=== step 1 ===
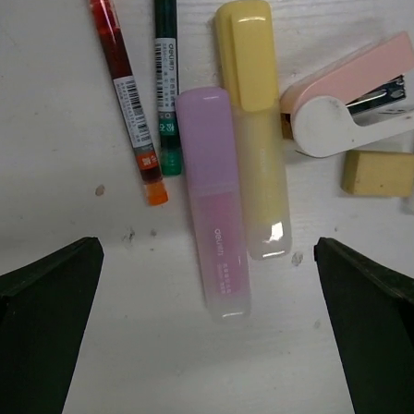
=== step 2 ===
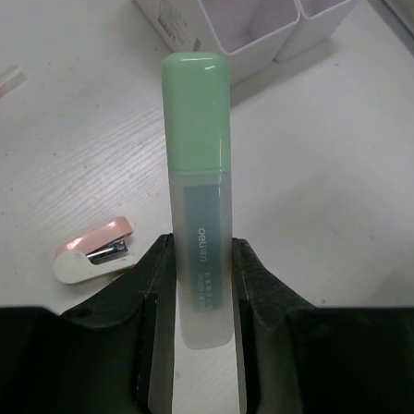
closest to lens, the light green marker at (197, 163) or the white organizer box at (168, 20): The light green marker.
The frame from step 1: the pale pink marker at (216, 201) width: 0.02 m.
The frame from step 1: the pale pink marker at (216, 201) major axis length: 0.11 m.
